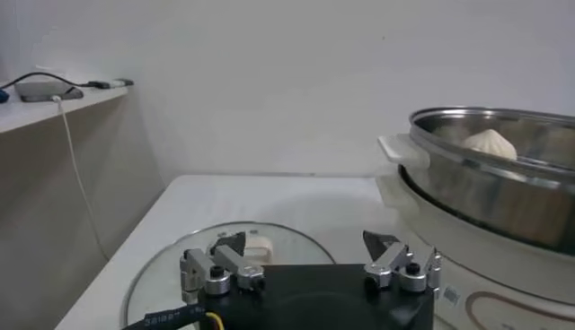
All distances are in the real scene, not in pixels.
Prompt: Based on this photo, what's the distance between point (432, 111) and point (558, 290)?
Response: 27.1 centimetres

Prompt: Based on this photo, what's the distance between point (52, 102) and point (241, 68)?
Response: 34.9 centimetres

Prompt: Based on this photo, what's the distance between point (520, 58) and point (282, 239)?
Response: 63.6 centimetres

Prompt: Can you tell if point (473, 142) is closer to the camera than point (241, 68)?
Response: yes

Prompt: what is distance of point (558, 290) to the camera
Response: 26.8 centimetres

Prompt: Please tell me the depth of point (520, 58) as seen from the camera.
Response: 63.1 centimetres

